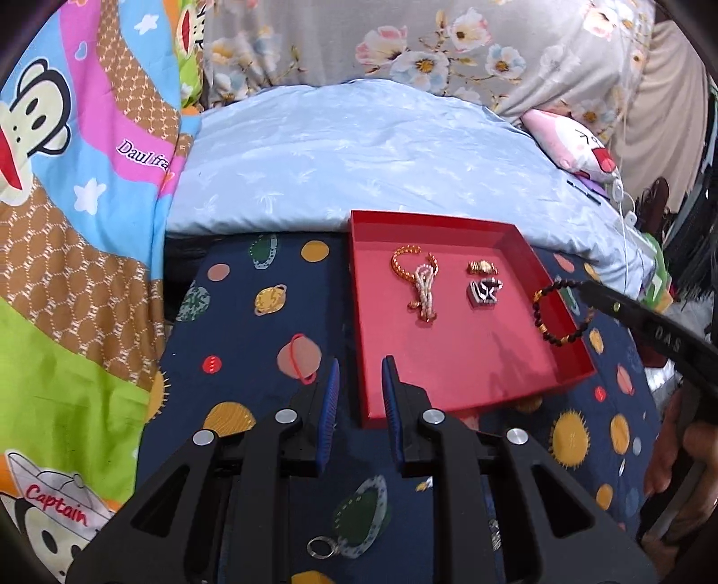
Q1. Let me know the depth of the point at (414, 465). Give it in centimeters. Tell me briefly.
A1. Around 6.5 cm.

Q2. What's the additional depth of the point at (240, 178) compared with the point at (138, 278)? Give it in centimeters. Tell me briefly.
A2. The point at (240, 178) is 12.6 cm farther back.

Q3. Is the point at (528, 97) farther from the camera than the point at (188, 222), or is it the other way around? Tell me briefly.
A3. The point at (528, 97) is further.

